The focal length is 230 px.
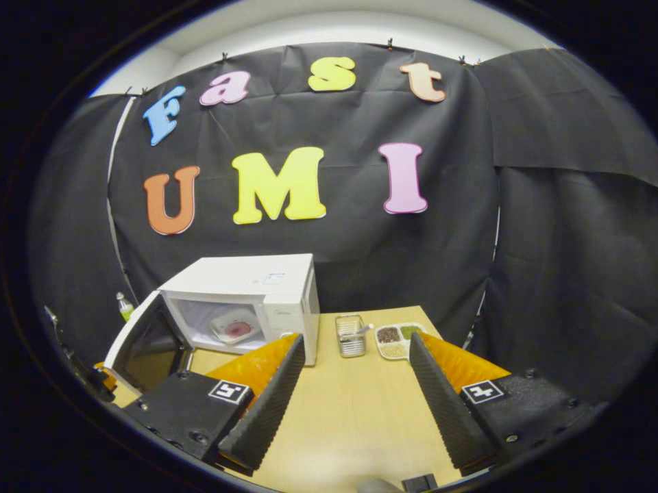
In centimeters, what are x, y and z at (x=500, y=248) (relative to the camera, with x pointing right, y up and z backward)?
(75.4, -0.6, -74.7)

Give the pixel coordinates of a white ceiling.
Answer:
(335, 28)

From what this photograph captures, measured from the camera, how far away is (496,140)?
2.133 ft

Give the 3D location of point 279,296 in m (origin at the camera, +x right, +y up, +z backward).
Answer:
(-0.106, -0.119, -0.448)

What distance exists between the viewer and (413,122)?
70.4cm

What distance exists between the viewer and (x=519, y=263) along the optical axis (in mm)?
624

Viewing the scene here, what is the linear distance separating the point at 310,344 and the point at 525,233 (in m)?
0.875

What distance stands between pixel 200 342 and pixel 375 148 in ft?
3.199

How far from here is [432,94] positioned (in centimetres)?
66.0

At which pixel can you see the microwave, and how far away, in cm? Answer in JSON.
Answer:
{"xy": [252, 300], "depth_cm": 45.8}

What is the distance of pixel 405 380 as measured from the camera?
41.7 centimetres

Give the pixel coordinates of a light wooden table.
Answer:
(355, 424)

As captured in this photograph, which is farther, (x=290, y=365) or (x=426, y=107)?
(x=426, y=107)

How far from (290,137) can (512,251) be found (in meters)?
1.042

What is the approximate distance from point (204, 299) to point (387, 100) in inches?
39.80

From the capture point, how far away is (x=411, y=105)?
2.234 ft

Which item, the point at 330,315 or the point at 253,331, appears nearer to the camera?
the point at 253,331

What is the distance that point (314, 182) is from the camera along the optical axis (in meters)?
0.791

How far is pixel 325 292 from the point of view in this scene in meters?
0.885

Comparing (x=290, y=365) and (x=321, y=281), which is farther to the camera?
(x=321, y=281)
